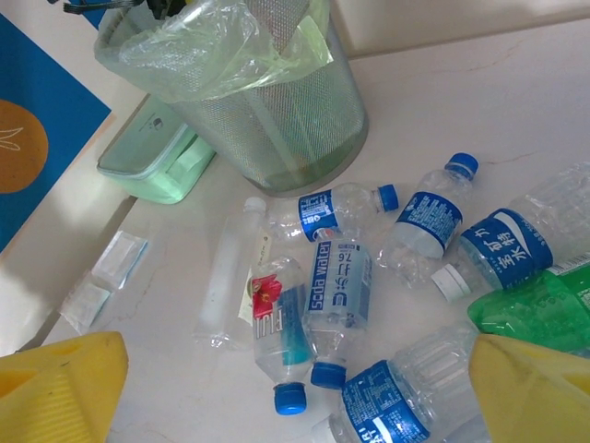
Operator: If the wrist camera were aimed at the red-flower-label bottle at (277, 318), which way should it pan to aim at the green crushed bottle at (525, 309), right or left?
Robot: right
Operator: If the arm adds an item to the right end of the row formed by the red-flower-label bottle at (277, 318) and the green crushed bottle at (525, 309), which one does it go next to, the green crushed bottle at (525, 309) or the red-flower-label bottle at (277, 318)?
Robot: the green crushed bottle
